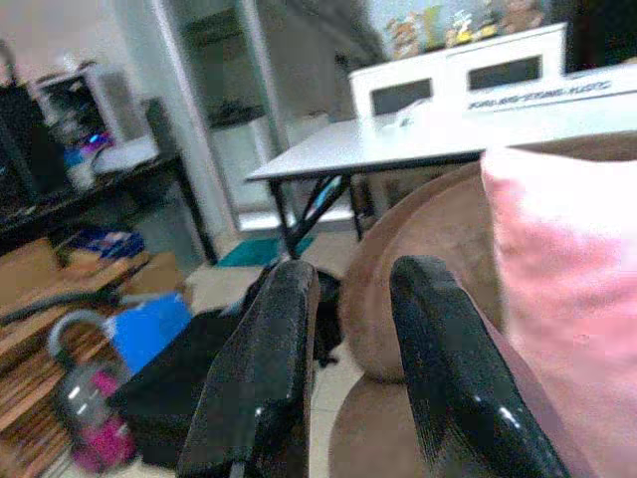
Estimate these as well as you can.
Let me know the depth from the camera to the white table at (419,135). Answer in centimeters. I'd say 104.2 cm.
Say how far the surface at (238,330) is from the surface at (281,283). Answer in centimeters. The distance is about 1.5 cm.
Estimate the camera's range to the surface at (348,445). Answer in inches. Approximately 26.4 in.
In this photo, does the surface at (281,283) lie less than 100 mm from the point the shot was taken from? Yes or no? yes
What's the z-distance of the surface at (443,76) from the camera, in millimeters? It's 1373 mm away.
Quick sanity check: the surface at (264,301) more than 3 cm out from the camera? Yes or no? yes
